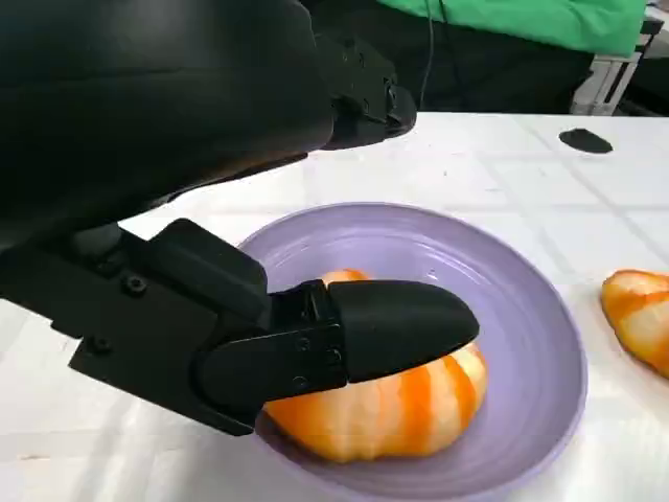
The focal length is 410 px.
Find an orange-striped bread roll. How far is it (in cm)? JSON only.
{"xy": [410, 413], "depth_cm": 16.1}
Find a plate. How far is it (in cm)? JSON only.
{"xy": [526, 420], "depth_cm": 19.0}
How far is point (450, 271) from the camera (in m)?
0.275
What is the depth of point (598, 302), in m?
0.271
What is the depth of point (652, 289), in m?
0.235
